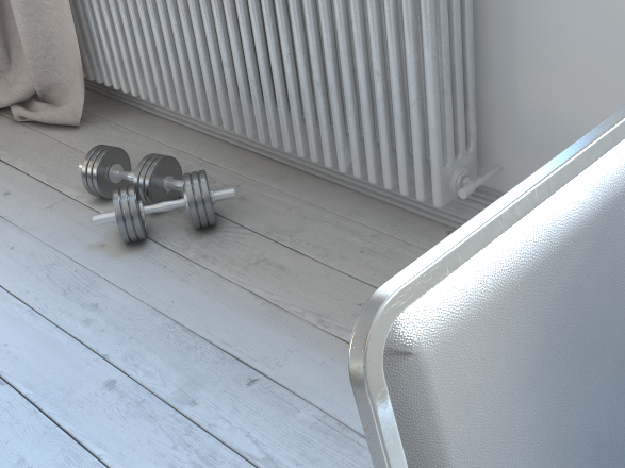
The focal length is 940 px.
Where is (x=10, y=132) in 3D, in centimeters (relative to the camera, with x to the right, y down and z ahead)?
(-88, -30, 272)

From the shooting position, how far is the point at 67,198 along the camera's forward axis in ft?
7.71

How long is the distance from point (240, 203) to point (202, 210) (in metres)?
0.16

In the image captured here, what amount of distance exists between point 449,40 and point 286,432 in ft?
2.54

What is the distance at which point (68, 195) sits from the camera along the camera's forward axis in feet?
7.75

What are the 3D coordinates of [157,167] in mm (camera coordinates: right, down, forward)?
(-361, -154, 2178)

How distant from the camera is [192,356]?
177cm

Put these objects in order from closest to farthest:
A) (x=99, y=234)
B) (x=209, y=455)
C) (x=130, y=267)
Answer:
(x=209, y=455) → (x=130, y=267) → (x=99, y=234)

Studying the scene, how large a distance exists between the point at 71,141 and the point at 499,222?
2.19 m

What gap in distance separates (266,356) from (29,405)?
44 cm

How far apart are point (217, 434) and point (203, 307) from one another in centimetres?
36

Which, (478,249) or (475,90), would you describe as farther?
(475,90)

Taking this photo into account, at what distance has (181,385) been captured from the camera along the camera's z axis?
170cm

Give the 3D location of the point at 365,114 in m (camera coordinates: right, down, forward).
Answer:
(0.11, -0.24, 1.91)

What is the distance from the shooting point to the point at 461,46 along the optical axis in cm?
177

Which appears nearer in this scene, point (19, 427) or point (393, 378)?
point (393, 378)

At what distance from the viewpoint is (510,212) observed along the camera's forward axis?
60 cm

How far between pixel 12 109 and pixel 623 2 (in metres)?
1.84

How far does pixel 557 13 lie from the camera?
5.44ft

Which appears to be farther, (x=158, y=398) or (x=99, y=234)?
(x=99, y=234)

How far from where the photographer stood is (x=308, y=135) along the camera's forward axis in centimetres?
208

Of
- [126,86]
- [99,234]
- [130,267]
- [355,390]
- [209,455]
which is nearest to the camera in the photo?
[355,390]

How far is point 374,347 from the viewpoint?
0.53m
